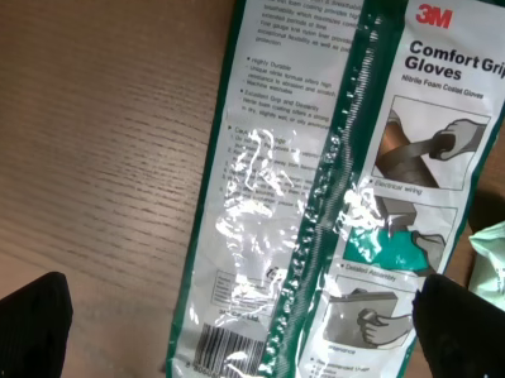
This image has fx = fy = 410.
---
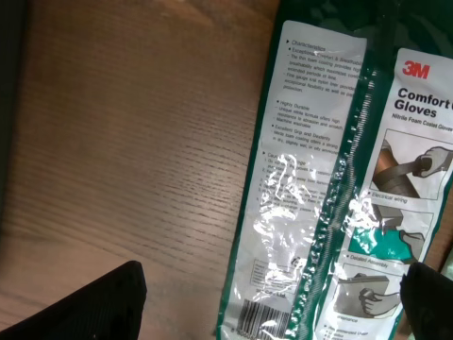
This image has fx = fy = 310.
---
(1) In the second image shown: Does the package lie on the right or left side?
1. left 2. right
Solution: 2
